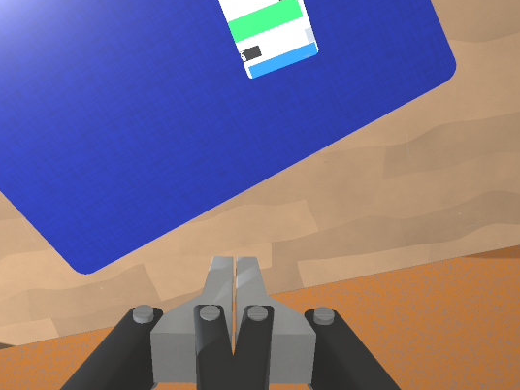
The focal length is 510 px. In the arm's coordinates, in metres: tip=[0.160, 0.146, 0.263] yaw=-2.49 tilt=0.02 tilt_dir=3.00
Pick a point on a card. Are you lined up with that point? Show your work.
Card: pixel (263, 6)
Spot straight below the gripper: (232, 61)
Offset right in the image ≈ 0.021 m
Offset up in the image ≈ 0.038 m
Image right, in the arm's axes = (cos(yaw), sin(yaw)) = (cos(-2.49), sin(-2.49)) = (-0.795, -0.606)
Image up, in the arm's axes = (-sin(yaw), cos(yaw)) = (0.606, -0.795)
Move = offset right × image right + offset up × image up = 0.021 × (-0.795, -0.606) + 0.038 × (0.606, -0.795) = (0.006, -0.043) m
New position = tip + move = (0.160, 0.146) + (0.006, -0.043) = (0.166, 0.103) m
Length of the move = √(0.006² + (-0.043)²) = 0.043 m
Lined up (within 0.02 m)? 0.043 ≥ 0.02, so no
